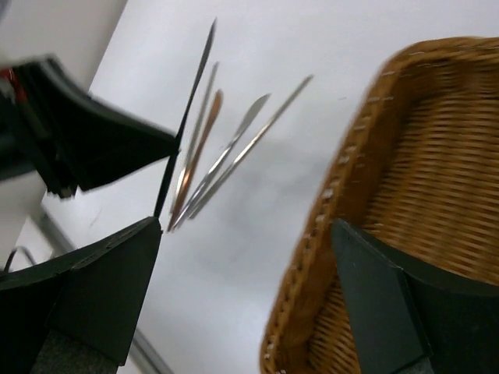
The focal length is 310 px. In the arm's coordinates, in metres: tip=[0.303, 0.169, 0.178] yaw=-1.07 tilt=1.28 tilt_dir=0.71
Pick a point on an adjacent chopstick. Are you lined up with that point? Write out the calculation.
Adjacent chopstick: at (255, 108)
Spot straight below the gripper: (355, 256)
Error right in the picture ≈ -0.106 m
Error up in the picture ≈ 0.189 m
Picture right, in the arm's axes = (cos(yaw), sin(yaw)) = (cos(-1.07), sin(-1.07)) = (0.480, -0.877)
Picture up, in the arm's axes = (-sin(yaw), cos(yaw)) = (0.877, 0.480)
Move = error right · picture right + error up · picture up = -0.106 · (0.480, -0.877) + 0.189 · (0.877, 0.480) = (0.115, 0.184) m
Target = tip + move = (0.303, 0.169) + (0.115, 0.184) = (0.418, 0.353) m
Length of the move = √(0.115² + 0.184²) = 0.217 m
Lined up (within 0.02 m)? 0.217 ≥ 0.02, so no
